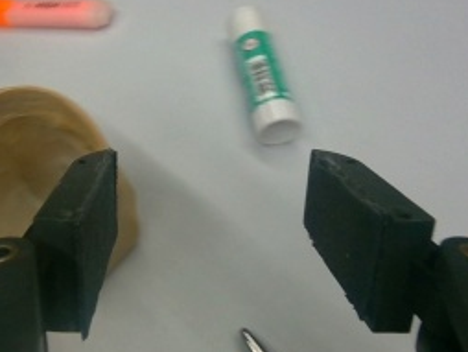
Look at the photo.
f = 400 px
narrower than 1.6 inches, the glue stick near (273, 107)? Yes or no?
yes
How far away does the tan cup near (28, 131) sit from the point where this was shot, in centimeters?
19.0 centimeters from the camera.
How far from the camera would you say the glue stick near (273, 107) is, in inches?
About 8.5 inches from the camera.
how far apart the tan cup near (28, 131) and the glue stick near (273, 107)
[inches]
Roughly 5.0 inches in a straight line.
